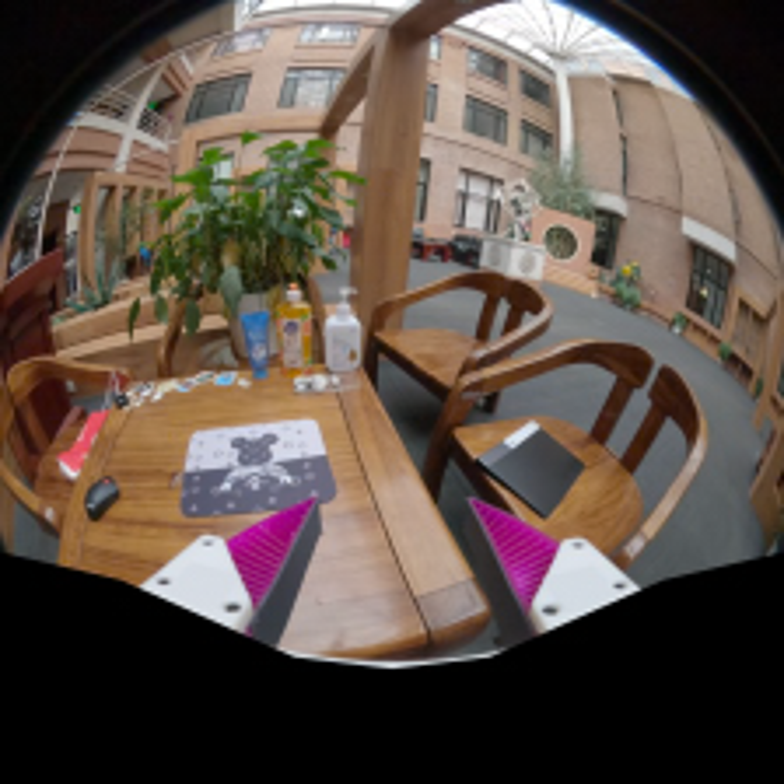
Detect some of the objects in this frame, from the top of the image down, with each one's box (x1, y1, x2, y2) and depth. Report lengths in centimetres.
1. green potted plant: [612, 262, 640, 312], 551.7 cm
2. wooden armchair: [364, 270, 553, 399], 122.8 cm
3. wooden armchair: [158, 276, 332, 378], 85.0 cm
4. yellow bottle: [276, 284, 312, 378], 62.9 cm
5. white pump bottle: [326, 287, 360, 374], 68.7 cm
6. blue tube: [242, 312, 270, 378], 63.0 cm
7. wooden armchair: [424, 340, 707, 567], 61.6 cm
8. grey bear mouse pad: [182, 420, 336, 518], 45.6 cm
9. black folder: [476, 427, 584, 518], 71.8 cm

